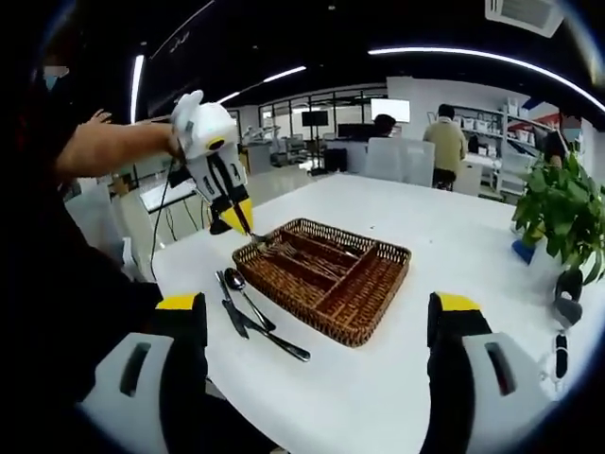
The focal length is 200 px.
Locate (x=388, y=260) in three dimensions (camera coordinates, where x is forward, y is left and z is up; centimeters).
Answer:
(45.4, -18.2, -12.2)

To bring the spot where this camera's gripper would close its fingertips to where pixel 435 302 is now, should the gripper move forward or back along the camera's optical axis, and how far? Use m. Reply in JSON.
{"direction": "back", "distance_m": 0.044}

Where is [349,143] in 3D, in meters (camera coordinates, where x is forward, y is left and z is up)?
(4.526, -0.851, 1.599)

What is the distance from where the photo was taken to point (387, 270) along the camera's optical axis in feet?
1.395

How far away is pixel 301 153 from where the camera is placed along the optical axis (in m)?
5.846

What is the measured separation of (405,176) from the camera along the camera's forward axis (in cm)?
110.3

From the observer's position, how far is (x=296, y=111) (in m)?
5.509

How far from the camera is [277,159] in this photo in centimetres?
580.9

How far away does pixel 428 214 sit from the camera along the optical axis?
0.683 m

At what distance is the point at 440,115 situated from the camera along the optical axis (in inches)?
68.74

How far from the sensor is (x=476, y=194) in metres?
2.086

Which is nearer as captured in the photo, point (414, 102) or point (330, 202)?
point (330, 202)

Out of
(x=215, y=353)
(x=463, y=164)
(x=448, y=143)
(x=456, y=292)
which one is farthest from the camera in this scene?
(x=463, y=164)

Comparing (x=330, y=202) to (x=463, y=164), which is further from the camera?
(x=463, y=164)

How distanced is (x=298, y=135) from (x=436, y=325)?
6.045 meters

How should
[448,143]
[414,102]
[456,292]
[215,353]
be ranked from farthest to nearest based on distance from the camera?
[414,102]
[448,143]
[456,292]
[215,353]

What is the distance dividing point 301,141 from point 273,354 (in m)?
5.870

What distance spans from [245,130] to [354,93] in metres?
3.535

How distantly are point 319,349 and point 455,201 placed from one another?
0.875 m

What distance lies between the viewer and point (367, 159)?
125.1 centimetres

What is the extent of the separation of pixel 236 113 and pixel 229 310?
6432mm

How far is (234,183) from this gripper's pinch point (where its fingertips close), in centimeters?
20.2

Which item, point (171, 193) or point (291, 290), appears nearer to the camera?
point (291, 290)

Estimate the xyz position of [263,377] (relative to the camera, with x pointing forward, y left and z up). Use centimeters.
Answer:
(21.3, 7.5, -25.1)

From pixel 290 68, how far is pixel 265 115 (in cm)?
209.1

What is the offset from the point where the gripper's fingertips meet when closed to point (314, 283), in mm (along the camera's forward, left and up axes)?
(268, 10, -95)

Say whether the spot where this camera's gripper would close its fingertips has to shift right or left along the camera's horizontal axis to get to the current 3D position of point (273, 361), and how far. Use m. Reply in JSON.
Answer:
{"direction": "left", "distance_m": 0.074}
